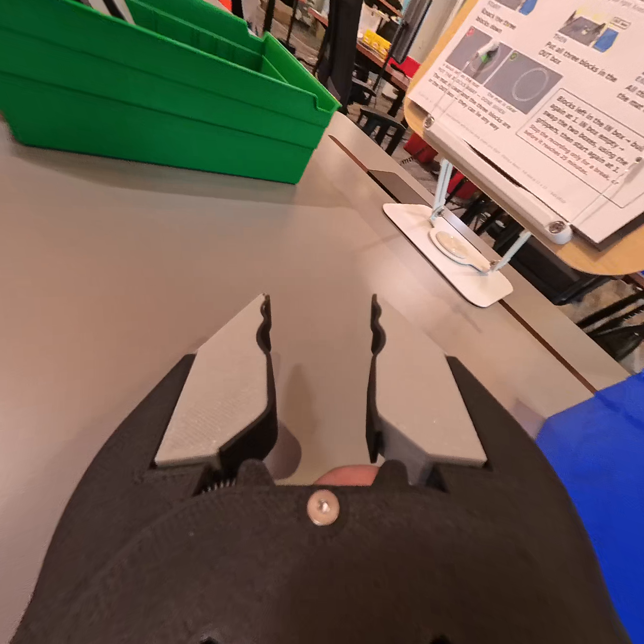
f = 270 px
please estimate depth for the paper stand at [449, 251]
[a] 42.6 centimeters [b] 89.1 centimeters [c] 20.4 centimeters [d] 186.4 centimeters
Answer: [a] 42.6 centimeters
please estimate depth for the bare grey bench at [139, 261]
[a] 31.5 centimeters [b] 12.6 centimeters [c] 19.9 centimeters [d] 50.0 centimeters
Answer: [c] 19.9 centimeters
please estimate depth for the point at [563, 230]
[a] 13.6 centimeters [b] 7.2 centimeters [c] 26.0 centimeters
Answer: [c] 26.0 centimeters
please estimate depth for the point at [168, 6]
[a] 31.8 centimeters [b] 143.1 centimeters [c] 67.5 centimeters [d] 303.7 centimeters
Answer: [a] 31.8 centimeters
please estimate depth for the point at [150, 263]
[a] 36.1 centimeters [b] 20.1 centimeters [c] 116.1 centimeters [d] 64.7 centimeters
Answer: [b] 20.1 centimeters
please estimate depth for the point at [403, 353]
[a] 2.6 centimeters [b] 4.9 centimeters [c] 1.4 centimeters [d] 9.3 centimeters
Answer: [d] 9.3 centimeters
